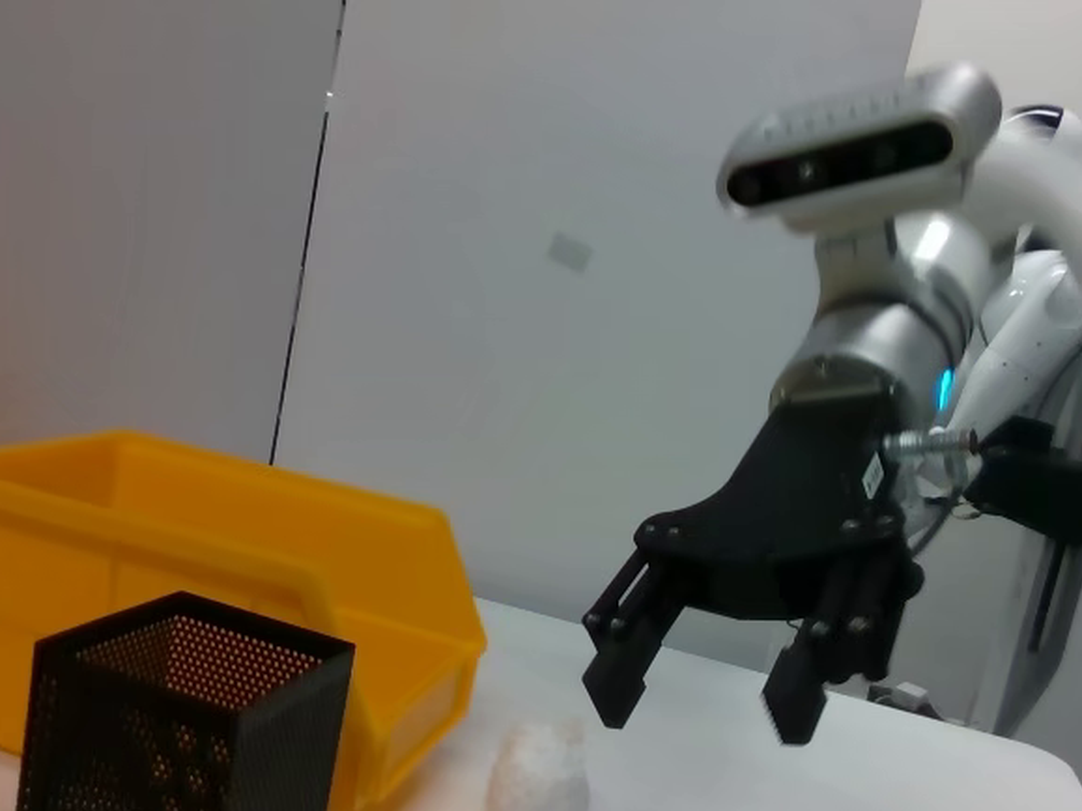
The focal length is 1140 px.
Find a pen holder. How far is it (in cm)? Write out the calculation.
Location: (185, 714)
Edge pixels: (25, 736), (331, 771)
Size in pixels = sqrt((331 - 25)^2 + (771 - 736)^2) = 308 px
True size ≈ 9.6 cm
Depth = focal length * true size / size in pixels = 1140 * 9.6 / 308 = 35.5 cm
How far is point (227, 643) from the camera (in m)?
0.402
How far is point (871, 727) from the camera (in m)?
0.723
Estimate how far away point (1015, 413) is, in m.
1.795
